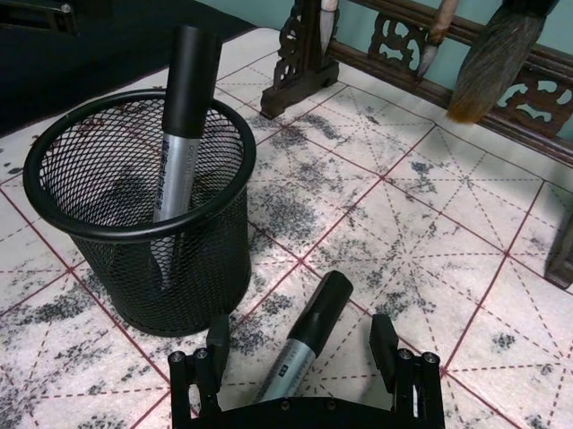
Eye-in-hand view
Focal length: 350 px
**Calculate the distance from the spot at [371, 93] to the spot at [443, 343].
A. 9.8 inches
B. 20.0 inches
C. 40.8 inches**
A

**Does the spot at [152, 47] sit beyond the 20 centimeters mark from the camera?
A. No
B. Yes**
B

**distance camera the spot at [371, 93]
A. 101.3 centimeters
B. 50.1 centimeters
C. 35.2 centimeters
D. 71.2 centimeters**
C

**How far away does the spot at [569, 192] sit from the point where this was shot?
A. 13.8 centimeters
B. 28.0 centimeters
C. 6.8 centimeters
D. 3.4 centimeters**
B

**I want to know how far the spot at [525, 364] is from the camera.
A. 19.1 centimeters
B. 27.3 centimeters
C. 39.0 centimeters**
A

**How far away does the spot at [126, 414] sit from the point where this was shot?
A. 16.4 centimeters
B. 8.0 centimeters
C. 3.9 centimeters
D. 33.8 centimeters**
A

